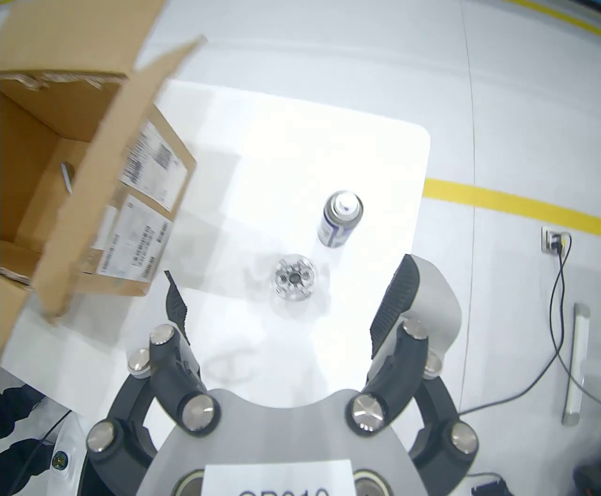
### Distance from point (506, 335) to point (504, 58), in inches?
About 57.9 in apart.

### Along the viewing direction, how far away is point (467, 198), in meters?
Somewhere near 0.937 m.

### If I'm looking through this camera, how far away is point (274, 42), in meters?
1.187 m, roughly.

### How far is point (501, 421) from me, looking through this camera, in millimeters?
731 mm, roughly.

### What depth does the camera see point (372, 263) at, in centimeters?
Roughly 34.2 cm.

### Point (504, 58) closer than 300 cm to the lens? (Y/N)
Y

